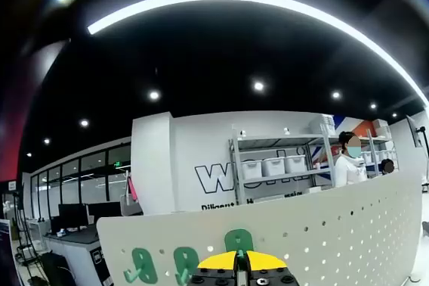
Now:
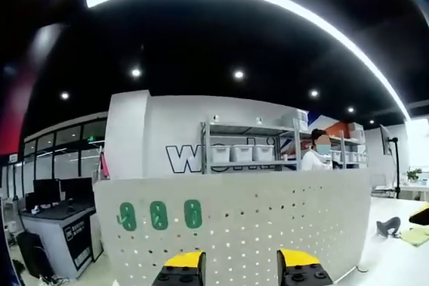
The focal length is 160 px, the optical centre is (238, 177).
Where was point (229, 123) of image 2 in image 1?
[256, 137]
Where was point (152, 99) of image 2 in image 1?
[174, 121]
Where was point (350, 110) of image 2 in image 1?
[373, 106]
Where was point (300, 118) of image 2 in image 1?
[326, 123]
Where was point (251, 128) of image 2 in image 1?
[279, 139]
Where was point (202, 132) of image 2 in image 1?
[230, 150]
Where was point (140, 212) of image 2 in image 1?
[159, 260]
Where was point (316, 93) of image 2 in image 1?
[338, 94]
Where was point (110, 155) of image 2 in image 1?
[137, 179]
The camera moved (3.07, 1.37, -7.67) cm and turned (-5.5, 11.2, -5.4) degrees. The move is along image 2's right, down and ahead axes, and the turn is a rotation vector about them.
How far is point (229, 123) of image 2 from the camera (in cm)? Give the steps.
Same point in image 1: (256, 137)
Lens distortion: small
Without the rotation = (256, 137) rotated by (5.5, -11.2, 5.4) degrees = (229, 121)
Parallax in y = 121 - 123 = -2 px, too small to triangulate
Depth ~ 214.4 cm
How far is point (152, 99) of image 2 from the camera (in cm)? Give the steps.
Same point in image 1: (174, 121)
Lens distortion: too large to triangulate
Depth ~ 228.8 cm
